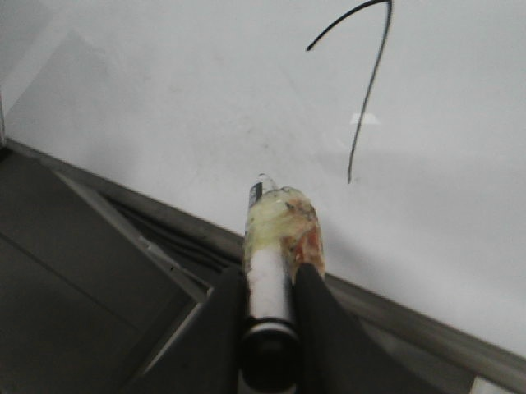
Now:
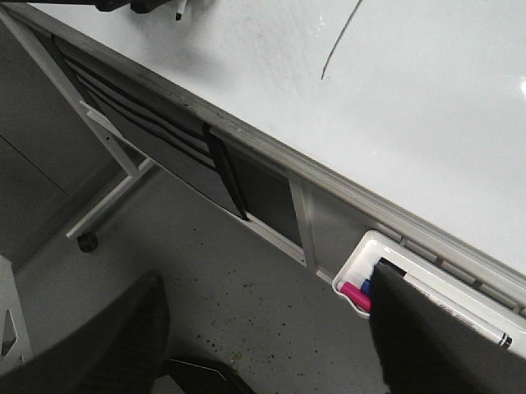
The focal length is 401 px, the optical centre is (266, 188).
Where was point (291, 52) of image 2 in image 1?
[304, 157]
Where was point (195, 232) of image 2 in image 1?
hidden
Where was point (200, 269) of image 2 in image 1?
out of view
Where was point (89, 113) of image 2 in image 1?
[149, 248]
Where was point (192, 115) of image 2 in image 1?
[214, 248]
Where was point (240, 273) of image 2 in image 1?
out of view
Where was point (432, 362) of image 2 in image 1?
on the gripper
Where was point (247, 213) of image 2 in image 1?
hidden
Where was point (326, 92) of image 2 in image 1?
[358, 198]
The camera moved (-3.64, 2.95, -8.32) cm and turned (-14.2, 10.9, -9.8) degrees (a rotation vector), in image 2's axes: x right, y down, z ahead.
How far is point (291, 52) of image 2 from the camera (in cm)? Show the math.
Match in image 1: (304, 157)
Lens distortion: small
With the camera's turn undone = (304, 157) rotated by (14.2, -10.9, 9.8) degrees = (241, 54)
Parallax in x = 241 - 291 = -50 px
Pixels from centre = 241 - 266 = -25 px
Depth = (focal length * move right - pixels from centre * move ahead) / parallax = (401 * (-3.64) - (-25) * (-8.32)) / (-50) = (-1459.64 - 208) / (-50) = -1667.64 / (-50) = 33.4 cm
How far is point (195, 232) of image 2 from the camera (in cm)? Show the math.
Match in image 1: hidden, so can't triangulate
Depth by eye ≈ 132.8 cm
